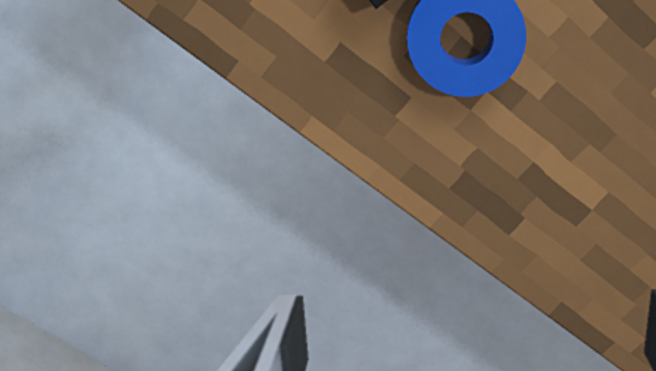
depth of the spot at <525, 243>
16.4 in.

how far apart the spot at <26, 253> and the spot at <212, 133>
20.0 in.

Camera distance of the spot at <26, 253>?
57.8 in.

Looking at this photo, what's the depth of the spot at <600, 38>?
13.9 in.

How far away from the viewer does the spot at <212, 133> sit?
51.1 in.

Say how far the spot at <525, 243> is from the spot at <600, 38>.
5.9 in.

